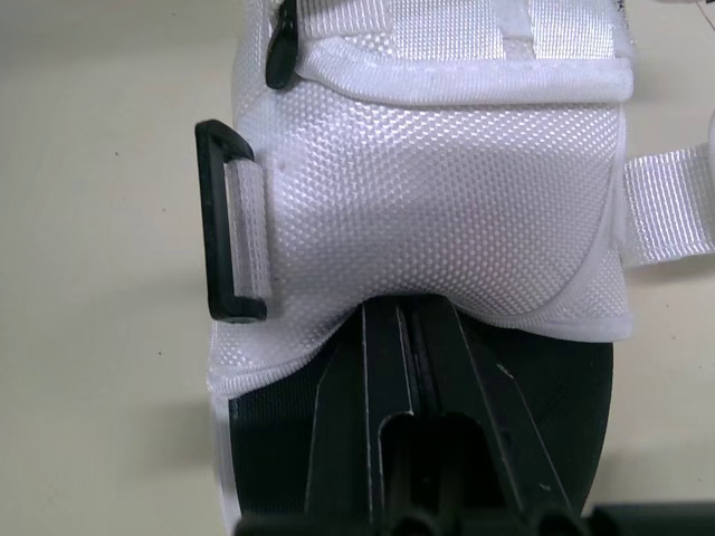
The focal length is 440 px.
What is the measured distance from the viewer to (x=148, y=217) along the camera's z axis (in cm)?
11.1

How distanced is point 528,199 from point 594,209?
0.057ft

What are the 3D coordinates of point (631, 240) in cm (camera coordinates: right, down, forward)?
(6.7, -0.7, 10.6)

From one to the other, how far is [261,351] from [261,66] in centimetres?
5.7

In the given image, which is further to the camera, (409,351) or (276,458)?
(276,458)

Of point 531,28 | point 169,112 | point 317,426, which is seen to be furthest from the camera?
point 169,112

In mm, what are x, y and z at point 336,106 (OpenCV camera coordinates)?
(-4, -30, 81)

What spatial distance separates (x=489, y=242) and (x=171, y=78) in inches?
4.19

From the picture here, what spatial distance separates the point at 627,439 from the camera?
11.1 cm

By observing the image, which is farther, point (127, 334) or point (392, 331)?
point (127, 334)

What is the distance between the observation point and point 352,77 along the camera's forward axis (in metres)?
0.08

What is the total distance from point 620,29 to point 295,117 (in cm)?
7.0

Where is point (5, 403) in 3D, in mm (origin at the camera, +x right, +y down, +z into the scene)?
(-74, 28, 91)

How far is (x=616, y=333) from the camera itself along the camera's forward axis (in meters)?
0.10

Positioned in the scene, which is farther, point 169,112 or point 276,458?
point 169,112

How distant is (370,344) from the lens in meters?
0.07

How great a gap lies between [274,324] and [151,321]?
1.35 inches

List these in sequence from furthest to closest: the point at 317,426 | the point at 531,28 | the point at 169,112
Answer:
1. the point at 169,112
2. the point at 531,28
3. the point at 317,426

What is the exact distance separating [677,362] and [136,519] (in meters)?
0.14

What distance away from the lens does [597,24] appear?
0.09 metres

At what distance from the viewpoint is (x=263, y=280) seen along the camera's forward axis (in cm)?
8.1

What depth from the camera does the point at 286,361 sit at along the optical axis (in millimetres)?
88

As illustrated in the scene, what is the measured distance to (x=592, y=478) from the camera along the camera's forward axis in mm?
104
